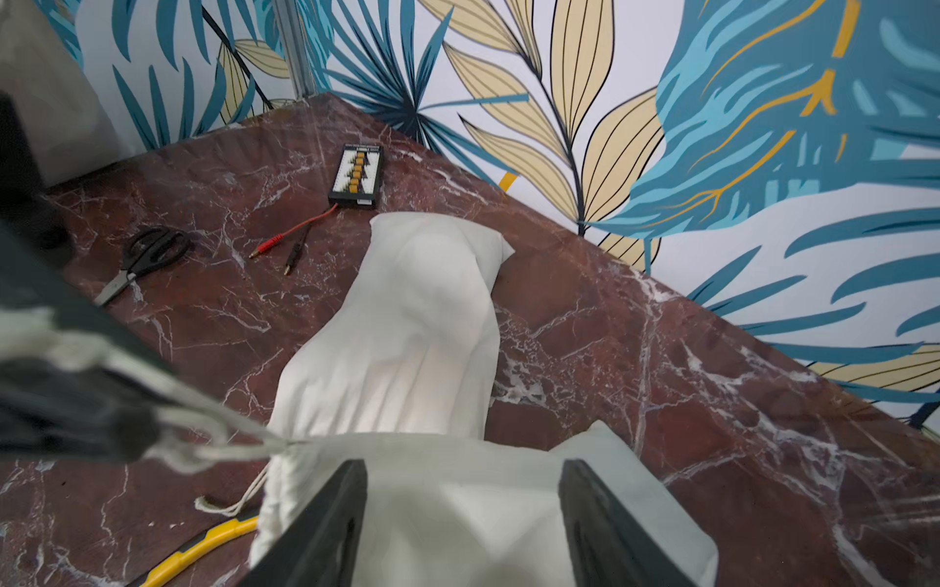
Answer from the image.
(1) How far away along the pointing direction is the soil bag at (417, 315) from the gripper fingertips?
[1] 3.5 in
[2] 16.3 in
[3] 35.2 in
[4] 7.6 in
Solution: 4
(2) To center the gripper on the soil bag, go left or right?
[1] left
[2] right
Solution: 1
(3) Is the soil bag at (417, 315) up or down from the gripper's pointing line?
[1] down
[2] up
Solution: 1
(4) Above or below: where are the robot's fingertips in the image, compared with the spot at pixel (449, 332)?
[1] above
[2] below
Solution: 2
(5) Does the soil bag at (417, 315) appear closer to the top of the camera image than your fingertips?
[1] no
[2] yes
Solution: 2
